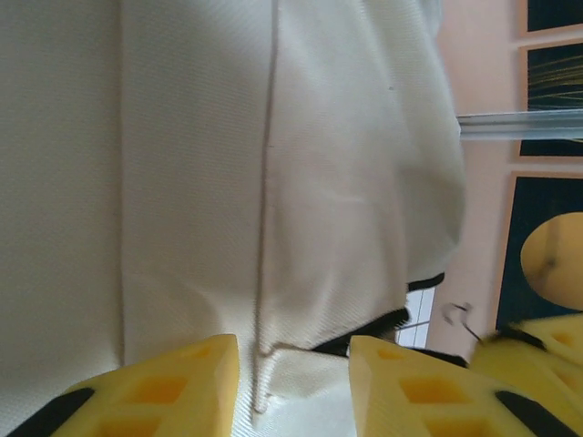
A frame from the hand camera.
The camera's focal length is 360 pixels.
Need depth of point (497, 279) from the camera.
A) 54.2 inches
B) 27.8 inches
B)
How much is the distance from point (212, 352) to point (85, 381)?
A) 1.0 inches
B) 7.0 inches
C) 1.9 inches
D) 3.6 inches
A)
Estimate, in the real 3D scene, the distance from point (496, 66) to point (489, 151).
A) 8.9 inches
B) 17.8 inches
A)
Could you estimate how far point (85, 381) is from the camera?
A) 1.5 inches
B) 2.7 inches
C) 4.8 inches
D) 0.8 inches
B)
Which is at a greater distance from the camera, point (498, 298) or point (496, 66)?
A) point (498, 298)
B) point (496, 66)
A)
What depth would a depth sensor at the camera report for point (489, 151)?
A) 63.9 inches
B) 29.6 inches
B)
